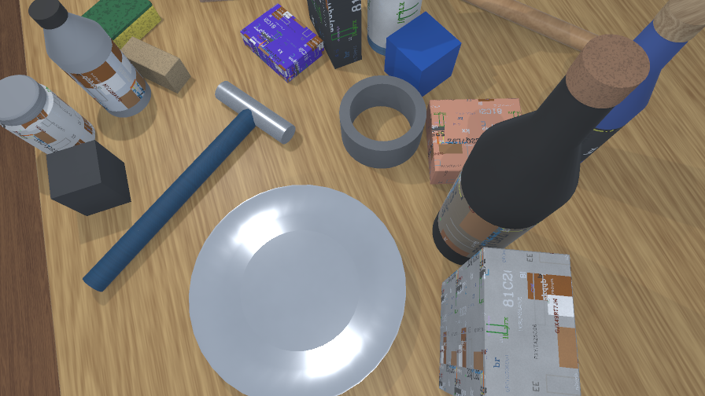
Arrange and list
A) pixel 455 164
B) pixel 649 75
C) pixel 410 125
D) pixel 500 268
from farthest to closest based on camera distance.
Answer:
1. pixel 410 125
2. pixel 455 164
3. pixel 649 75
4. pixel 500 268

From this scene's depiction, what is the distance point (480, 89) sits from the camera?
1.768 feet

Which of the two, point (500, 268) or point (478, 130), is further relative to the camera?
point (478, 130)

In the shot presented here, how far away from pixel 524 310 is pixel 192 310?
0.321 meters

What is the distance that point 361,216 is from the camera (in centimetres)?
46.3

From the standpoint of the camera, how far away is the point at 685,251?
45.9cm

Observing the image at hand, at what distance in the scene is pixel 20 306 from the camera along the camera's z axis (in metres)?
1.195

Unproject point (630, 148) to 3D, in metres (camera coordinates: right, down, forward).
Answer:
(0.338, -0.061, 0.504)

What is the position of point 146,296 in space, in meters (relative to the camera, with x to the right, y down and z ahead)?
(-0.227, 0.109, 0.458)

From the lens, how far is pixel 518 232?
0.333m

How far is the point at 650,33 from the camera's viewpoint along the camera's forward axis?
0.308 meters

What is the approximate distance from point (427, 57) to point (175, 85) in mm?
322

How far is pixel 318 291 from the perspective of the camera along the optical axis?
0.451 meters

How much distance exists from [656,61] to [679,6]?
42 millimetres

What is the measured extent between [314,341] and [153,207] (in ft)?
0.764

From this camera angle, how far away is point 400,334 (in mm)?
438

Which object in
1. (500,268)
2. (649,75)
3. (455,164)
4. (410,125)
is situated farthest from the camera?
(410,125)

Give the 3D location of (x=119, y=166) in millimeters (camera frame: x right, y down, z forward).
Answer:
(-280, -38, 500)

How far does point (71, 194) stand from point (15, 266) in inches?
42.60

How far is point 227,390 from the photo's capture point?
42.3 cm

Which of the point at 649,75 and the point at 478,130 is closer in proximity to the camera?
the point at 649,75

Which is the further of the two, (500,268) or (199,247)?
(199,247)

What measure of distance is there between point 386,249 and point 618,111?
0.250 m
